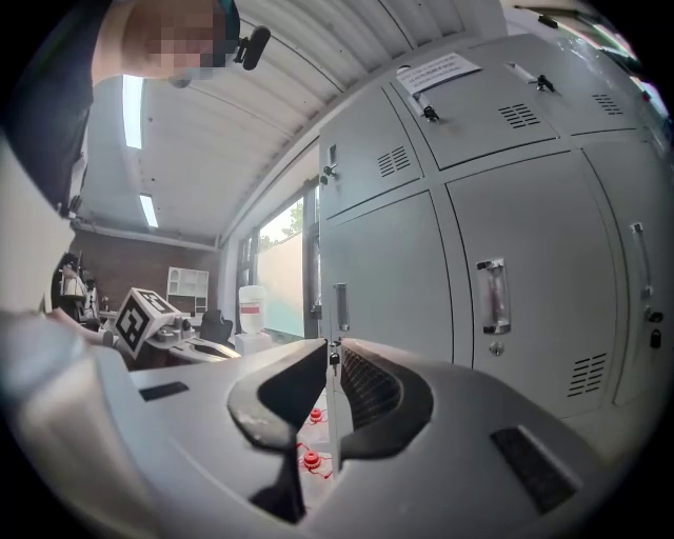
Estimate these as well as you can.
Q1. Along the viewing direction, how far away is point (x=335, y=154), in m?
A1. I'd estimate 0.440 m.

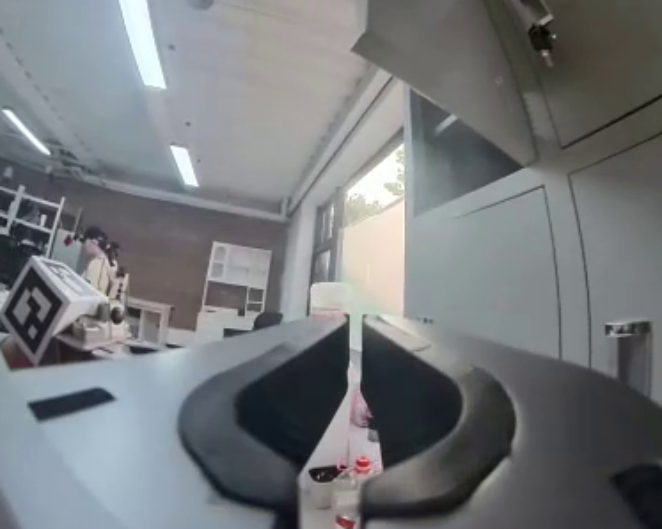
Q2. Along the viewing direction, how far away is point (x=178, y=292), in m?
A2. I'd estimate 4.272 m.

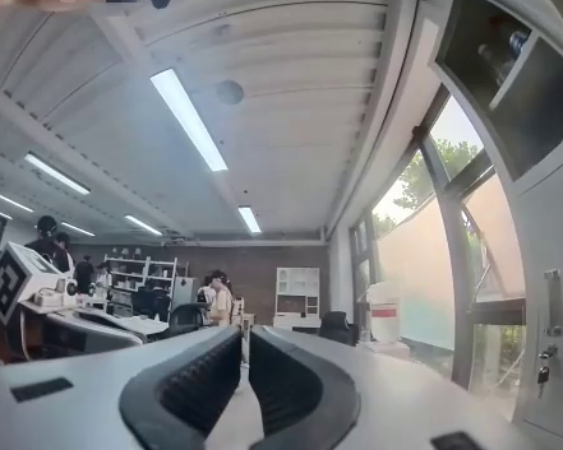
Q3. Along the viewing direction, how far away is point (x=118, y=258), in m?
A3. I'd estimate 3.853 m.

